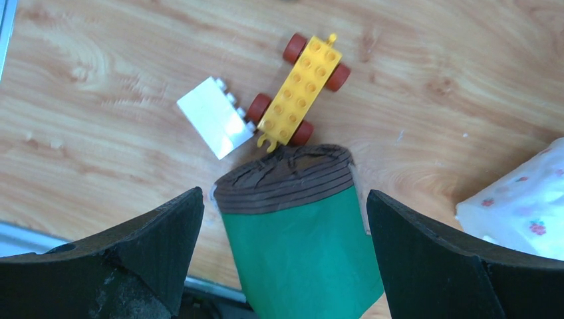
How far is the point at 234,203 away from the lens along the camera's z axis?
201 mm

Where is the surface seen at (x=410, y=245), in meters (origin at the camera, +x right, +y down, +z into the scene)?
(0.043, 0.029, 0.101)

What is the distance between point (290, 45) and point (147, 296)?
0.228 m

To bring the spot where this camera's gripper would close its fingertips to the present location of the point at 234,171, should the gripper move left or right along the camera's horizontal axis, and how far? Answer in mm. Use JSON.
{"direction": "left", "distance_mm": 40}

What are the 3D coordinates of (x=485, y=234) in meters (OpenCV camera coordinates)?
(0.185, 0.068, 0.265)

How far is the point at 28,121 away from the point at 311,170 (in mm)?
285

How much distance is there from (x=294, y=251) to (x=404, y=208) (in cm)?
9.7

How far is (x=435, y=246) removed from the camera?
3.35 inches

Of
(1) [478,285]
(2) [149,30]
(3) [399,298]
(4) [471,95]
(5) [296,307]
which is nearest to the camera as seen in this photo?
(1) [478,285]

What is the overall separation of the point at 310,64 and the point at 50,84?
249 mm

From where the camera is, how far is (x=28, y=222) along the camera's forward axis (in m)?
0.290

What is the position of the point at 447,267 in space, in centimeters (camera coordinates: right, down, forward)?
(4.4, 2.9, 7.9)

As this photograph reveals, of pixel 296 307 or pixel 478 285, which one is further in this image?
pixel 296 307

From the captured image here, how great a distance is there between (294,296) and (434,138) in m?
0.216

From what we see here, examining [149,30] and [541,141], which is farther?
[541,141]

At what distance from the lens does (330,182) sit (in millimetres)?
195

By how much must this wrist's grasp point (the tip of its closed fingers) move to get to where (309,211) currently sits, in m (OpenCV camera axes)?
(0.016, 0.015, 0.042)

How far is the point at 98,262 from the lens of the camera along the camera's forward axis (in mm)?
63

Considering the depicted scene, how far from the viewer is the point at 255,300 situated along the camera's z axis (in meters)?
0.212

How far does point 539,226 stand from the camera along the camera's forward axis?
0.715ft

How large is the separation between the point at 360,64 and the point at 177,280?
9.95 inches

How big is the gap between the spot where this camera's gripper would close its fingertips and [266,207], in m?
0.046

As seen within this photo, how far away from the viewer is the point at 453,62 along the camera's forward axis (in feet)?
0.948

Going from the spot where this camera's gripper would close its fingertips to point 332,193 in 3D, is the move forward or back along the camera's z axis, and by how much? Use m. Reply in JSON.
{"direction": "forward", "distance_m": 0.045}

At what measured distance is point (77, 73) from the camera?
27.3cm

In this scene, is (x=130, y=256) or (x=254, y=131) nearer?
(x=130, y=256)

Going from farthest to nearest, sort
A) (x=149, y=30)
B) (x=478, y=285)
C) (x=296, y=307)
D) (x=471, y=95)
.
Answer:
(x=471, y=95) → (x=149, y=30) → (x=296, y=307) → (x=478, y=285)
